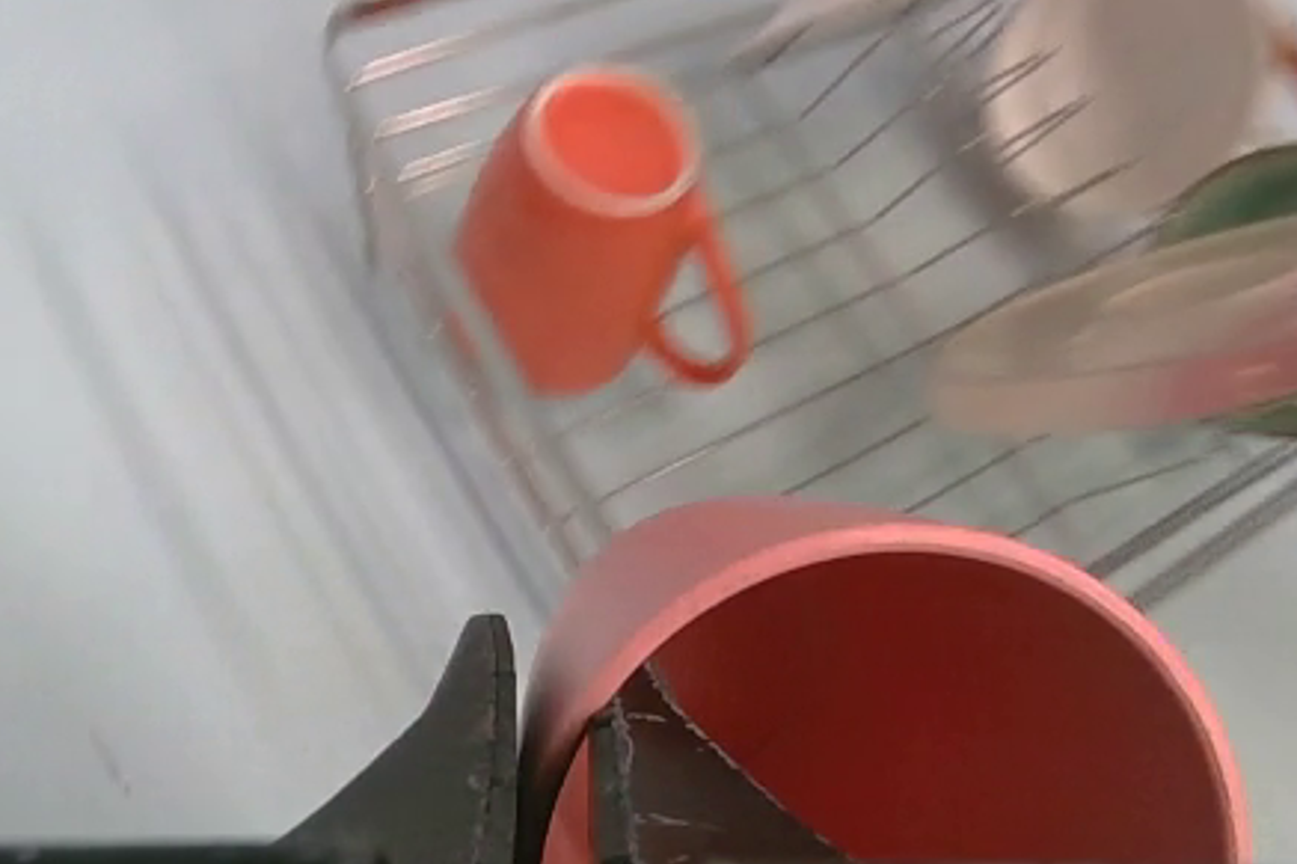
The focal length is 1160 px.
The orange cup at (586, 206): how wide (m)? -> 0.086 meters
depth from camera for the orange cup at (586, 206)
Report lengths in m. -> 0.357 meters
